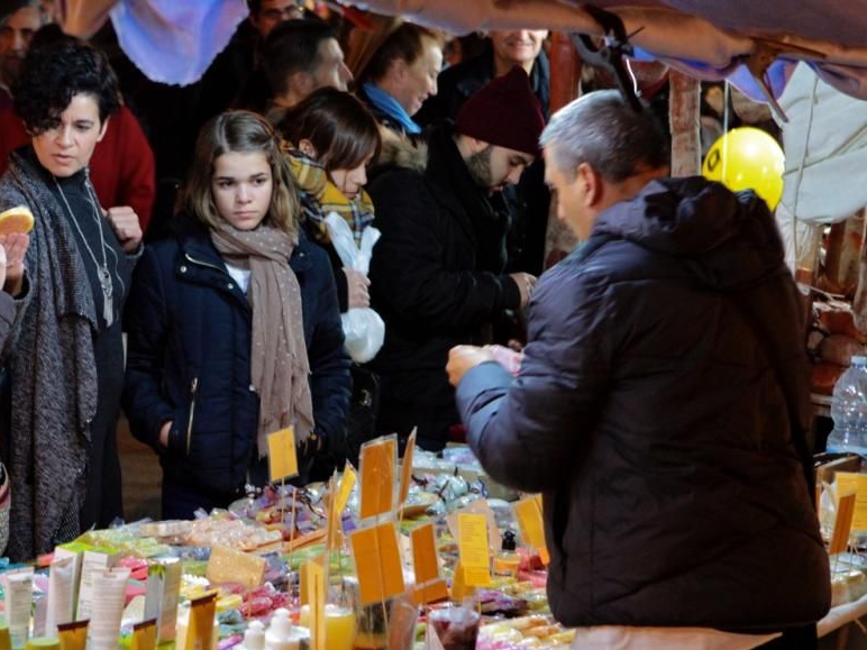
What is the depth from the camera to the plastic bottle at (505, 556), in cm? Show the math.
Edge pixels: (511, 530), (505, 576)
Actual size across the line of sight ≈ 11.6 cm
Size in pixels = √((511 − 505)² + (576 − 530)²) = 46 px
Focal length ≈ 3040 px
Depth = focal length × actual size ÷ size in pixels = 3040 × 11.6 ÷ 46 = 766.6 cm
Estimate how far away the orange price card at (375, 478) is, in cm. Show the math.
Edge pixels: (377, 438), (377, 517)
Actual size across the line of sight ≈ 15.2 cm
Size in pixels = 517 − 438 = 79 px
Depth = focal length × actual size ÷ size in pixels = 3040 × 15.2 ÷ 79 = 584.9 cm
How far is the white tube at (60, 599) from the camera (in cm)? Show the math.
Edge pixels: (58, 555), (52, 635)
Actual size across the line of sight ≈ 14.2 cm
Size in pixels = √((58 − 52)² + (635 − 555)²) = 80 px
Depth = focal length × actual size ÷ size in pixels = 3040 × 14.2 ÷ 80 = 539.6 cm
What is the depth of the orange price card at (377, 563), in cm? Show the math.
Edge pixels: (372, 523), (384, 601)
Actual size across the line of sight ≈ 14.1 cm
Size in pixels = √((384 − 372)² + (601 − 523)²) = 79 px
Depth = focal length × actual size ÷ size in pixels = 3040 × 14.1 ÷ 79 = 542.6 cm
